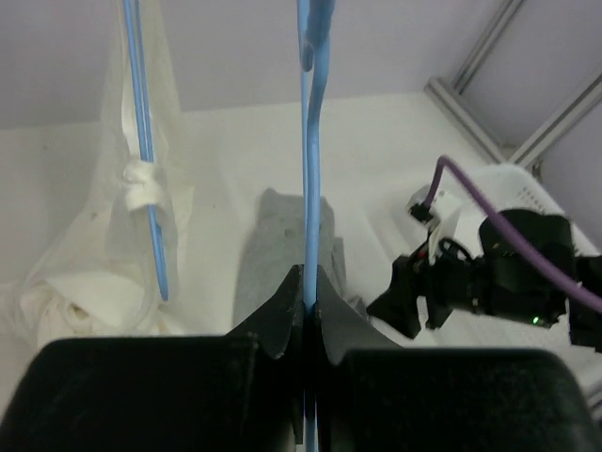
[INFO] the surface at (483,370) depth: 3.2 centimeters.
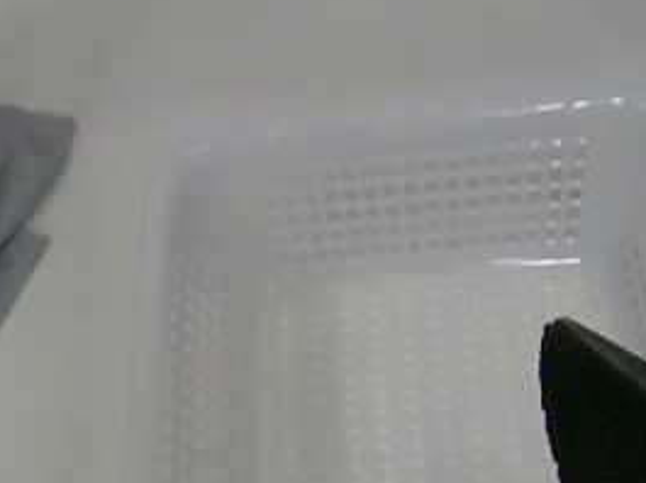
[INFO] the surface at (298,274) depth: 53.6 centimeters.
